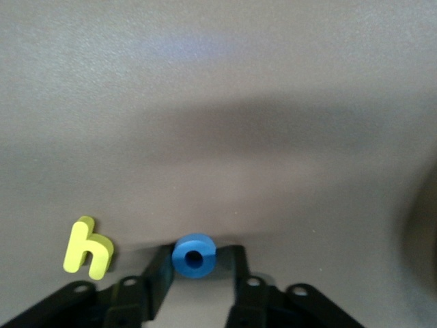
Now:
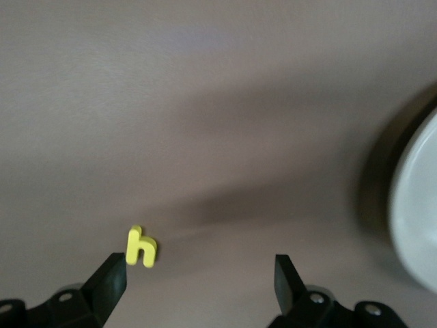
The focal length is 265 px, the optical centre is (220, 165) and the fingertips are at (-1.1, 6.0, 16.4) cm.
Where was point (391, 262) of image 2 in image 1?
[433, 314]
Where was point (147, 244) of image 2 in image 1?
[98, 246]
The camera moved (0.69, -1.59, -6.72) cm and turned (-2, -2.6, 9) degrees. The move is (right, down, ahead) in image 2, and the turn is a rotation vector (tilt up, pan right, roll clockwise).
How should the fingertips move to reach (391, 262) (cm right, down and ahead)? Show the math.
In image 1: (433, 314)
Lens distortion: small
Without the rotation = (433, 314) rotated by (2, 2.6, -9) degrees = (470, 271)
Disparity in x = 470 - 391 = 79 px
Pixels from centre = 470 - 220 = 250 px
Depth = (focal length * move right - pixels from centre * move ahead) / disparity = (265 * 0.69 - 250 * (-6.72)) / 79 = (182.85 - (-1680)) / 79 = 1862.85 / 79 = 23.6 cm
Right of the camera: about 15.5 cm
Down from the camera: about 8.8 cm
From the fingertips = (right, down, depth) - fingertips = (15.5, 8.8, 23.6) - (-1.1, 6.0, 16.4) = (16.6, 2.8, 7.2) cm
Would the fingertips close on that exact spot? no
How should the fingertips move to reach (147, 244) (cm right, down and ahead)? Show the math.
In image 1: (98, 246)
Lens distortion: small
Without the rotation = (98, 246) rotated by (2, 2.6, -9) degrees = (126, 251)
Disparity in x = 126 - 147 = -21 px
Pixels from centre = 126 - 220 = -94 px
Depth = (focal length * move right - pixels from centre * move ahead) / disparity = (265 * 0.69 - (-94) * (-6.72)) / (-21) = (182.85 - 631.68) / (-21) = -448.83 / (-21) = 21.4 cm
Right of the camera = (x - centre x) * depth / focal length = (147 - 220) * 21.4 / 265 = -5.9 cm
Down from the camera = (y - centre y) * depth / focal length = (244 - 165) * 21.4 / 265 = 6.4 cm
From the fingertips = (right, down, depth) - fingertips = (-5.9, 6.4, 21.4) - (-1.1, 6.0, 16.4) = (-4.8, 0.4, 5.0) cm
Would the fingertips close on that exact spot? no
